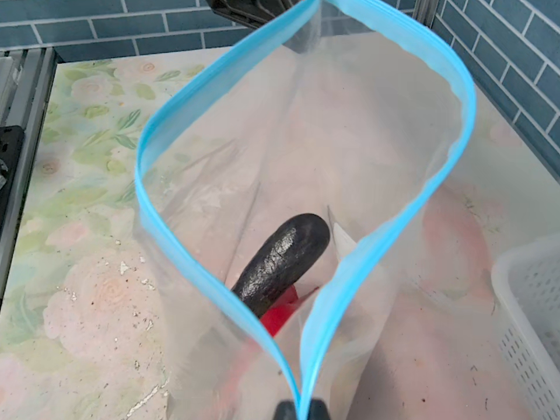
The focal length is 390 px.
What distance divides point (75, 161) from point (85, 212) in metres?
0.090

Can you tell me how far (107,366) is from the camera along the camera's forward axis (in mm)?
394

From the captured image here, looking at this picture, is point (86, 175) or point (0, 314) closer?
point (0, 314)

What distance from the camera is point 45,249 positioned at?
0.469 metres

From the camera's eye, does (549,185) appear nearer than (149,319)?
No

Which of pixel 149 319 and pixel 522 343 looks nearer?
pixel 522 343

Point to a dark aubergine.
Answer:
(283, 254)

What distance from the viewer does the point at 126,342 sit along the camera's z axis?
0.407 meters

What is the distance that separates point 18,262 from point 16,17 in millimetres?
435

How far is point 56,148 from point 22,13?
0.269 meters

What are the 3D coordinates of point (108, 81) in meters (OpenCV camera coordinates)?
(-0.281, -0.199, 0.657)

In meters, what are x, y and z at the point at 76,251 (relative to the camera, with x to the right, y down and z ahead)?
(-0.235, 0.044, 0.469)

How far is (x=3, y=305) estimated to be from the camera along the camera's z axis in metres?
0.430

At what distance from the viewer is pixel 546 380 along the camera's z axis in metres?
0.295

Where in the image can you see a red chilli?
(286, 305)

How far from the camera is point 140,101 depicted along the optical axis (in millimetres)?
628

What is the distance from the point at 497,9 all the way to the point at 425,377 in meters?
0.570

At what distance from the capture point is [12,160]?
538 mm

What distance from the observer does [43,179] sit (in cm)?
53.3
